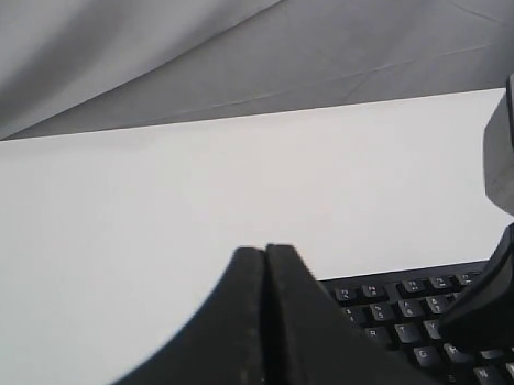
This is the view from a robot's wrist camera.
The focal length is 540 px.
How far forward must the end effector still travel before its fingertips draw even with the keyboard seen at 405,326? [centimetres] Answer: 17.7
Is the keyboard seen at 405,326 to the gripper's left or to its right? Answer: right
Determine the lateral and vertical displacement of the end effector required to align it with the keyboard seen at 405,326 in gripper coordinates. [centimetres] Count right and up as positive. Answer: 8.8, -14.0
